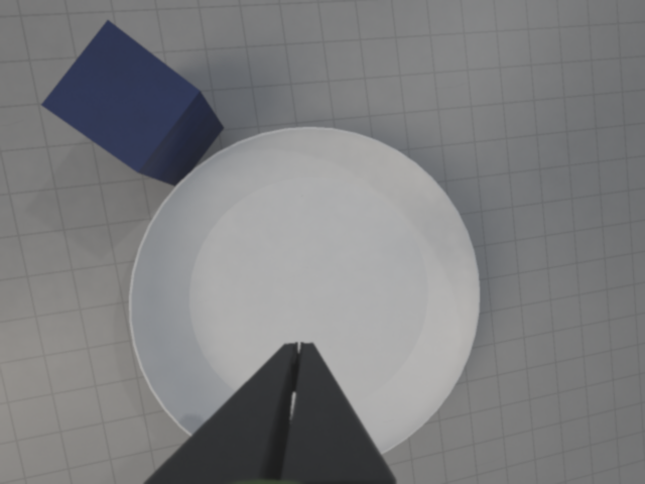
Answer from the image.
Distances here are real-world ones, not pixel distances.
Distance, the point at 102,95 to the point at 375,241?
19 centimeters
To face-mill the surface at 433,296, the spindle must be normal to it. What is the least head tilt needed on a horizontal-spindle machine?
66 deg
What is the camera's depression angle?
82 deg
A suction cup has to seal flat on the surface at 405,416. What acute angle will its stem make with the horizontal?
46 deg
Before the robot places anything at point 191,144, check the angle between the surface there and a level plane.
90 deg
